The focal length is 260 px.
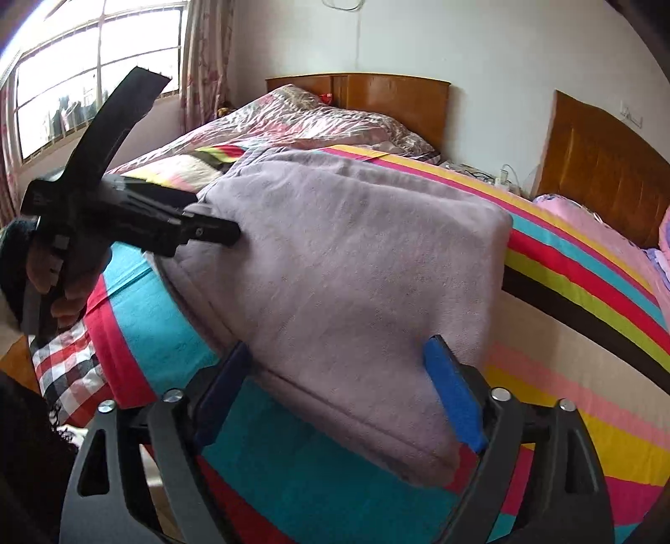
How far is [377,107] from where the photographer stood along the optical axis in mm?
1415

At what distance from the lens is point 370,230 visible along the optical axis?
0.564 ft

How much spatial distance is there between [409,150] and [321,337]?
4.518 feet

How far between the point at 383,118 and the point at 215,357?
1.56 meters

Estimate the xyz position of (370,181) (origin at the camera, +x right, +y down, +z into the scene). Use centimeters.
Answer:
(3.4, -9.7, 25.1)

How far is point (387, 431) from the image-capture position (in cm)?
8.8

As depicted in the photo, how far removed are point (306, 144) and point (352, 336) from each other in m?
1.08

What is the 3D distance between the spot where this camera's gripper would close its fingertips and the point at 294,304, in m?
0.03

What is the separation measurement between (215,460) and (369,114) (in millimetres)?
1666

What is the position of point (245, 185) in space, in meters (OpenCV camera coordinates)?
(-0.087, -0.087, 0.223)

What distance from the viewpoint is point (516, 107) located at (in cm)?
94.0

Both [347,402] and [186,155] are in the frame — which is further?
[186,155]

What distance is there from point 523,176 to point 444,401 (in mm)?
1608

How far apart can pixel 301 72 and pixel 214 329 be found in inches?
87.04

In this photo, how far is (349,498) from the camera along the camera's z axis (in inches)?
3.64

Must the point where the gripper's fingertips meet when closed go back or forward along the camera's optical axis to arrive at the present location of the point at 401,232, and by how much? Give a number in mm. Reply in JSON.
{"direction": "forward", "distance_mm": 42}

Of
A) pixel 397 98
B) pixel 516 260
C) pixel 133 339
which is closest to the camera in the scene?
pixel 133 339

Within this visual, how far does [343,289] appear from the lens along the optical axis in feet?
0.46

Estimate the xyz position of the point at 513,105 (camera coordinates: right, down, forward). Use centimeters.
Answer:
(98.1, -95.5, 94.6)

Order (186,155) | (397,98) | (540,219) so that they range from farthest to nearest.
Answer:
(397,98) > (186,155) > (540,219)

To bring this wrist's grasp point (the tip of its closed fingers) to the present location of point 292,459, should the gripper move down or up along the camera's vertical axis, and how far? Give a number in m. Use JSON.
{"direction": "down", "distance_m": 0.057}

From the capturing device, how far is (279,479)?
9.9cm

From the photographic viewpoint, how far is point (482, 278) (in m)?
0.15

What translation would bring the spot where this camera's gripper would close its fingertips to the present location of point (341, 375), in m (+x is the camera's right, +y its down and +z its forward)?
(0.001, 0.007, -0.021)

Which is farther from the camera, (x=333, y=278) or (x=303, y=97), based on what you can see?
(x=303, y=97)

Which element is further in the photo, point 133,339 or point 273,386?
point 133,339

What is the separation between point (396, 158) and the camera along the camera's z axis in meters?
0.49
